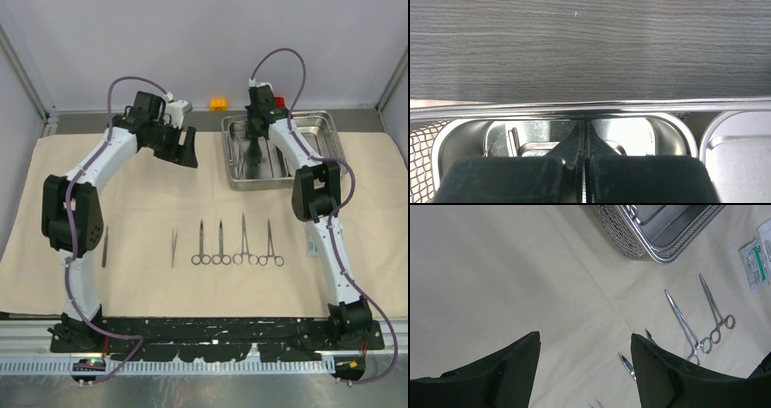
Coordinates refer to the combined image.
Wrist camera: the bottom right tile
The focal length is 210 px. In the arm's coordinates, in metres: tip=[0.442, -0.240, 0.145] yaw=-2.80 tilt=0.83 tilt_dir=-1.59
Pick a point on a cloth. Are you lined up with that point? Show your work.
Cloth: pixel (482, 268)
Going straight down, the gripper lands at: (552, 316)
Gap right in the image: about -0.076 m
Gap up in the image: about 0.058 m
Image right, in the arm's axes = (cos(yaw), sin(yaw)) = (cos(-2.80), sin(-2.80)) = (-0.942, -0.335)
Image up, in the arm's axes = (-sin(yaw), cos(yaw)) = (0.335, -0.942)
Move = gap right * image right + gap up * image up = -0.076 * (-0.942, -0.335) + 0.058 * (0.335, -0.942) = (0.091, -0.029) m
New position = tip + move = (0.442, -0.240) + (0.091, -0.029) = (0.533, -0.269) m
Length of the move = sqrt(0.091^2 + (-0.029)^2) = 0.096 m
Lined up (within 0.02 m)? 0.096 >= 0.02, so no
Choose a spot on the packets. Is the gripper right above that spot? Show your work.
Packets: pixel (766, 250)
Going straight down, the gripper lands at: (552, 316)
Gap right in the image: about 0.411 m
Gap up in the image: about 0.106 m
Image right, in the arm's axes = (cos(yaw), sin(yaw)) = (cos(-2.80), sin(-2.80)) = (-0.942, -0.335)
Image up, in the arm's axes = (-sin(yaw), cos(yaw)) = (0.335, -0.942)
Move = gap right * image right + gap up * image up = 0.411 * (-0.942, -0.335) + 0.106 * (0.335, -0.942) = (-0.352, -0.238) m
New position = tip + move = (0.442, -0.240) + (-0.352, -0.238) = (0.090, -0.478) m
Length of the move = sqrt((-0.352)^2 + (-0.238)^2) = 0.425 m
Lined up (within 0.02 m)? 0.425 >= 0.02, so no
